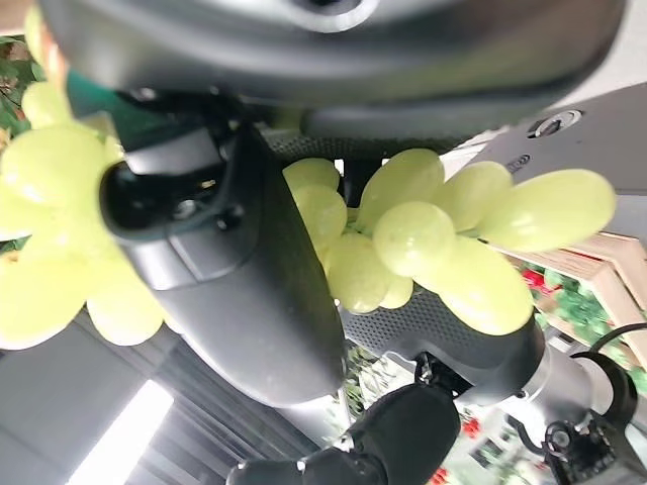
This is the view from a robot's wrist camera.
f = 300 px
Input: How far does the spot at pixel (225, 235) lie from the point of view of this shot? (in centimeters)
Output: 5.5 centimeters
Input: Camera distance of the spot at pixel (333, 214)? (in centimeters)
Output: 10.1 centimeters
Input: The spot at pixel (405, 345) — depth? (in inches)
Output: 7.4 inches
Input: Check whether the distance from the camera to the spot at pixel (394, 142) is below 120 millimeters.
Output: Yes
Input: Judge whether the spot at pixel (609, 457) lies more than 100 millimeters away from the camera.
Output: Yes
